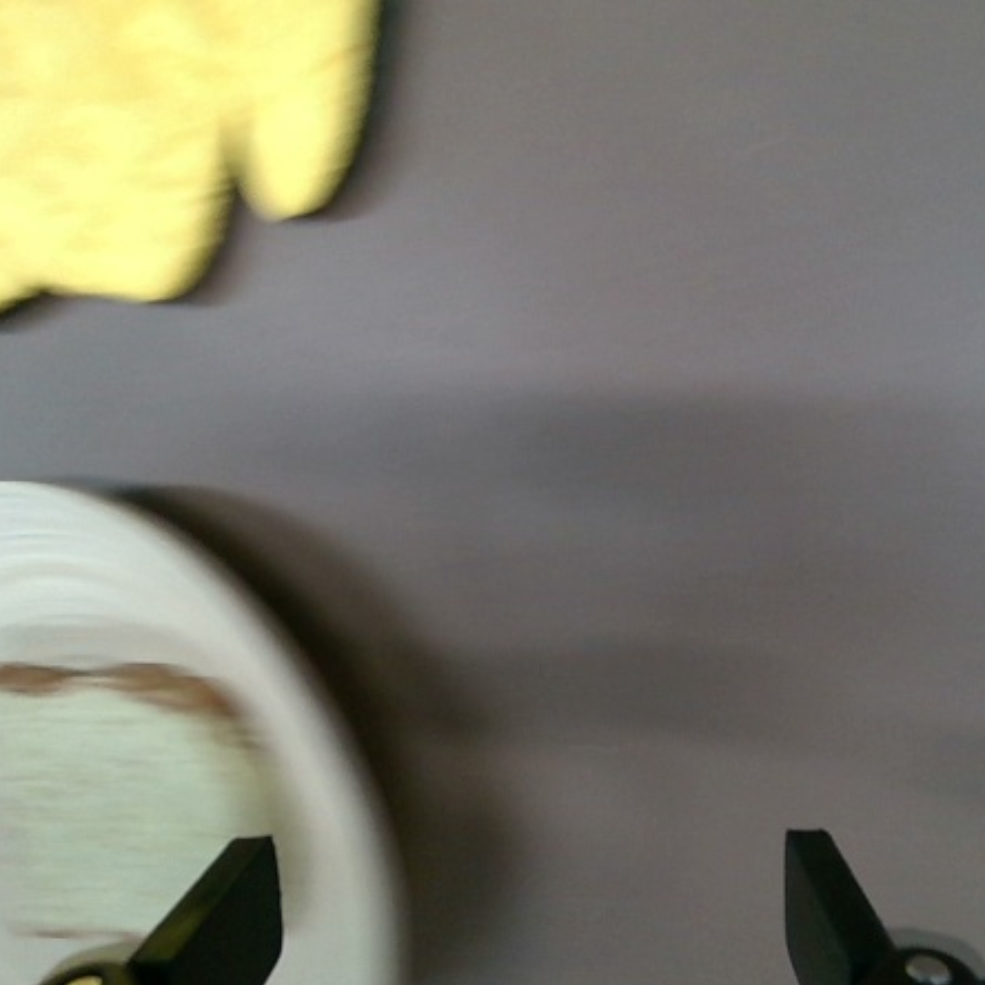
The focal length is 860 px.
Measured at the fingertips, my distance to the toast near (x=98, y=799) is 28.6 centimeters.
The gripper's remaining advance to be level with the plate near (x=331, y=766) is 13.5 centimeters.
Seen from the wrist camera, the plate near (x=331, y=766) is offset from the fingertips by 7.8 centimeters left.
